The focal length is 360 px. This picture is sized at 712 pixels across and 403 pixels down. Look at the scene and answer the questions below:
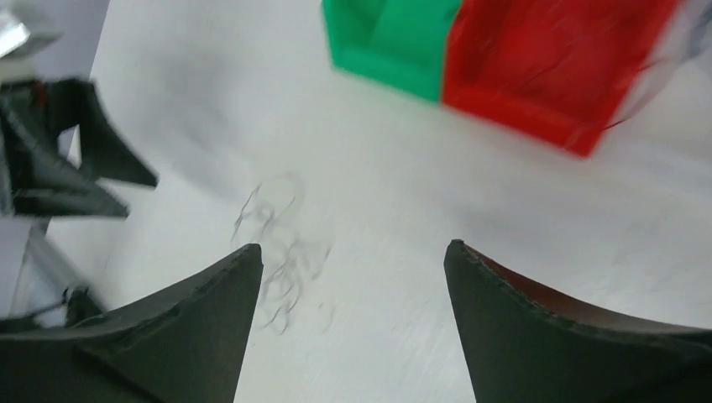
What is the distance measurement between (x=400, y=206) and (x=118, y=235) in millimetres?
490

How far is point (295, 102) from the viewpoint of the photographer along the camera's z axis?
424mm

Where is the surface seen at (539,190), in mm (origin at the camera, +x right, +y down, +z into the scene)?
(153, -12, 303)

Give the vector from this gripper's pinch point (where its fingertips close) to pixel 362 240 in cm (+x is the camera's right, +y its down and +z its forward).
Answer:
(0.7, 1.9, 23.0)

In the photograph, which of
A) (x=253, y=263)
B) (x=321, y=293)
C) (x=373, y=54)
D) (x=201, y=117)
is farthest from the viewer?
(x=201, y=117)

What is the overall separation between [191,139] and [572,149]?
1.524ft

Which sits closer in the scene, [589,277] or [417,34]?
[589,277]

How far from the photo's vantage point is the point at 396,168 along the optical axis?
36.4 cm

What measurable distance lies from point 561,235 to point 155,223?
53.1 cm

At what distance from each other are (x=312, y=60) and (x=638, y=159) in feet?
1.074

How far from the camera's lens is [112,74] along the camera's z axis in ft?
2.000

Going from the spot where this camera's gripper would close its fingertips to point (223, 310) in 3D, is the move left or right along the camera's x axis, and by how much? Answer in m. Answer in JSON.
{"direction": "left", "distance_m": 0.037}

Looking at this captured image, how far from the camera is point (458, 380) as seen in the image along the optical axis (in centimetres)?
32.9

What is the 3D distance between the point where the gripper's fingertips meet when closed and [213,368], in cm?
6.9

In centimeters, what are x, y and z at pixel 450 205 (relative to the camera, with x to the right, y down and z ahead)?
(8.7, 0.0, 33.8)

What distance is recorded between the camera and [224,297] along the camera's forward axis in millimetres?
105

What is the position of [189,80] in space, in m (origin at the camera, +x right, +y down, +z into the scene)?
(-0.239, -0.178, 0.514)

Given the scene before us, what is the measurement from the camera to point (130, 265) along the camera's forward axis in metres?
0.569

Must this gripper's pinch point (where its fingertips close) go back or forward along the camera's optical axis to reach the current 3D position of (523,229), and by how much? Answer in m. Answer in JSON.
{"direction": "forward", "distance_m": 0.158}

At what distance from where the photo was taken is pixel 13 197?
29.5cm

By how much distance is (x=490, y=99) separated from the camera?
280 millimetres

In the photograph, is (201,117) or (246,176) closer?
(246,176)

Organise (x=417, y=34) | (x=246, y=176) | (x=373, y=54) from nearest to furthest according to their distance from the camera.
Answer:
(x=373, y=54) → (x=417, y=34) → (x=246, y=176)

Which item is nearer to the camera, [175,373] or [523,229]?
[175,373]

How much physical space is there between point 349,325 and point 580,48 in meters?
0.328

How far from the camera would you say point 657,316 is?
26.4cm

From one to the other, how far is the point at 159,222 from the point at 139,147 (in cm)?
13.1
